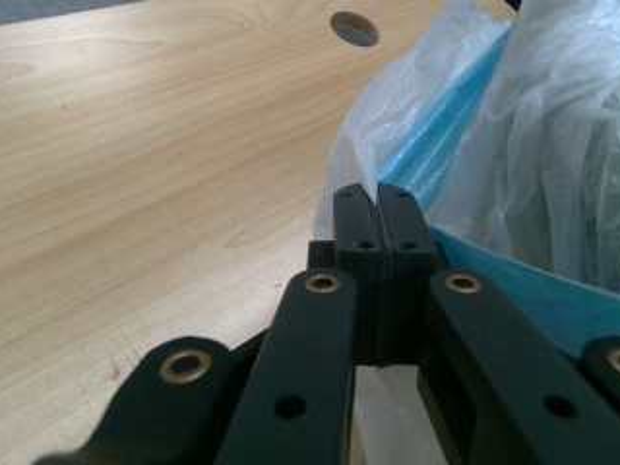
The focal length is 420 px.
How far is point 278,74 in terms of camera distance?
1.096 ft

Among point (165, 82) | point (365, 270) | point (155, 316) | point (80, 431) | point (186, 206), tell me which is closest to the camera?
point (365, 270)

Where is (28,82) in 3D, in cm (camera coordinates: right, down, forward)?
(-17.4, -9.3, 27.4)

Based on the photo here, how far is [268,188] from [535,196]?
17.5cm

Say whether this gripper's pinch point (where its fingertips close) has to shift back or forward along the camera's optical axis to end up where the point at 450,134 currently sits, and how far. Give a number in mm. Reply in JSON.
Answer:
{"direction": "forward", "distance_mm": 49}

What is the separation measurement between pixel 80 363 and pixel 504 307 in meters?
0.202

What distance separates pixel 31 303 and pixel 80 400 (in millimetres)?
54

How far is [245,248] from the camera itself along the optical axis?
0.254 metres

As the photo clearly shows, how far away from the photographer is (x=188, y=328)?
22.5cm

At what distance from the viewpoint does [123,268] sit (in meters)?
0.232

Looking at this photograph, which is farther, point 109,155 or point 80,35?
point 80,35

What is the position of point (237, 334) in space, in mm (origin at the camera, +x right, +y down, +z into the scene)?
(-38, 55, 230)

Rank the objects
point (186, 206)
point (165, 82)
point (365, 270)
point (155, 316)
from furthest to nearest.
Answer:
1. point (165, 82)
2. point (186, 206)
3. point (155, 316)
4. point (365, 270)

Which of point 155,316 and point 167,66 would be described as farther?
point 167,66

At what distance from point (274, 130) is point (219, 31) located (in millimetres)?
104

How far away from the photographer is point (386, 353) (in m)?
0.093

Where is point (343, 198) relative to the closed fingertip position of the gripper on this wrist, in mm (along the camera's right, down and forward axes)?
(-4, -5, 8)

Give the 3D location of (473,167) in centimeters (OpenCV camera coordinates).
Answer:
(6.0, -2.4, 14.9)

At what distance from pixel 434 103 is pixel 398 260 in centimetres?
9.2

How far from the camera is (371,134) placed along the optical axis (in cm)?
14.6

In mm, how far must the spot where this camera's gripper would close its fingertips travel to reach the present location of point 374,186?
19

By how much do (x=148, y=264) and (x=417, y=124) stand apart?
163mm

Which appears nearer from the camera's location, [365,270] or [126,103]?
[365,270]

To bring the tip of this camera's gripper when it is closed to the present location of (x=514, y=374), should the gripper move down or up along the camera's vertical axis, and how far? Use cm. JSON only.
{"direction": "down", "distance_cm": 2.4}

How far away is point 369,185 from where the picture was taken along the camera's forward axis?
0.404 feet

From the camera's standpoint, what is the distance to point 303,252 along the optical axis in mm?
262

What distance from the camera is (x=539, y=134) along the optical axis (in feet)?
0.450
